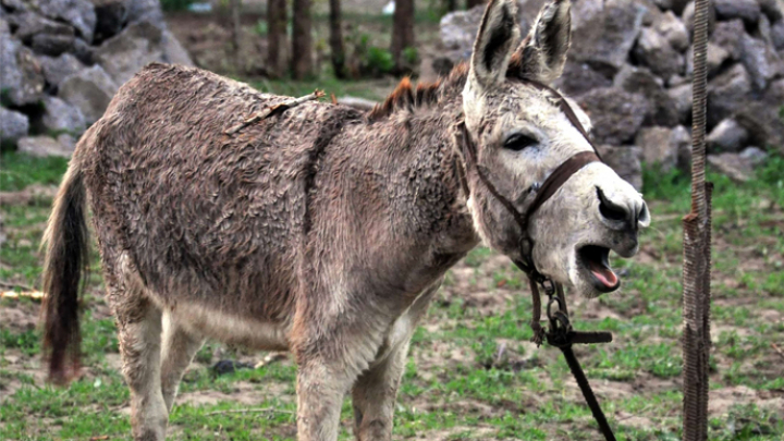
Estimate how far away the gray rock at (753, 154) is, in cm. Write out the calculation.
Endpoints: (743, 149), (762, 162)
True size: about 28.7 cm
Size in the image = sqrt((762 - 743)^2 + (162 - 149)^2) = 23 px
Focal length: about 940 px
Distance from the camera = focal length * true size / size in the image = 940 * 28.7 / 23 = 1173.0 cm
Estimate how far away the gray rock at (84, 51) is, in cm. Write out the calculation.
Endpoints: (75, 37), (90, 64)
True size: about 42.4 cm
Size in the image = sqrt((90 - 75)^2 + (64 - 37)^2) = 31 px
Distance from the camera = focal length * true size / size in the image = 940 * 42.4 / 31 = 1285.7 cm
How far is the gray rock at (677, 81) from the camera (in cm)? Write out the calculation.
Endpoints: (666, 82), (691, 76)
True size: about 32.7 cm
Size in the image = sqrt((691 - 666)^2 + (82 - 76)^2) = 26 px
Distance from the camera = focal length * true size / size in the image = 940 * 32.7 / 26 = 1182.2 cm
